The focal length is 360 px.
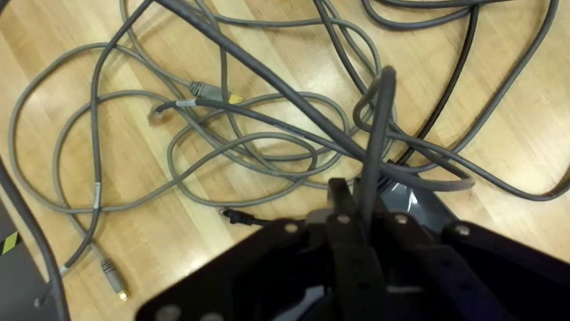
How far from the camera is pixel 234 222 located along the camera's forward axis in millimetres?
342

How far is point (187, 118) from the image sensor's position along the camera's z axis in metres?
0.34

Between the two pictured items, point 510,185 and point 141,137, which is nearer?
point 510,185

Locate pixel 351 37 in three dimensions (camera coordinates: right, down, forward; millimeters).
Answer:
(61, -111, 330)

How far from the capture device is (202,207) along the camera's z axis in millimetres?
359

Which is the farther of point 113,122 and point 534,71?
point 113,122

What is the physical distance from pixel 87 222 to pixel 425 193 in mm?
336

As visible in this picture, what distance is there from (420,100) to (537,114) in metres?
0.10

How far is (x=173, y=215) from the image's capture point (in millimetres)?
363

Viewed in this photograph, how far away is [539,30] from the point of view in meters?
0.30

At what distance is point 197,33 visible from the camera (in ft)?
1.18

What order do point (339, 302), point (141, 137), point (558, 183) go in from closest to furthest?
point (339, 302), point (558, 183), point (141, 137)

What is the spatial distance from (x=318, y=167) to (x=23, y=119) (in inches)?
12.56

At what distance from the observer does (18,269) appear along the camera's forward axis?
147.7 cm

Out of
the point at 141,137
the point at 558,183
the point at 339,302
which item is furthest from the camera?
the point at 141,137

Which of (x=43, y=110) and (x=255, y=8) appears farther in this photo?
(x=43, y=110)

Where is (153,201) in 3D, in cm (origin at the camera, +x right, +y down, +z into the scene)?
(-13.2, 4.1, 36.7)

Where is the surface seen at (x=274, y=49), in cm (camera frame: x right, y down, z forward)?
(-1.0, -10.5, 34.8)

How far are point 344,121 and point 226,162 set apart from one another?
0.12m

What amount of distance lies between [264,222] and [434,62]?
211mm

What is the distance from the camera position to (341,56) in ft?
1.08

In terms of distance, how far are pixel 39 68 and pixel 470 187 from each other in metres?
0.44

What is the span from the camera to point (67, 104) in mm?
382
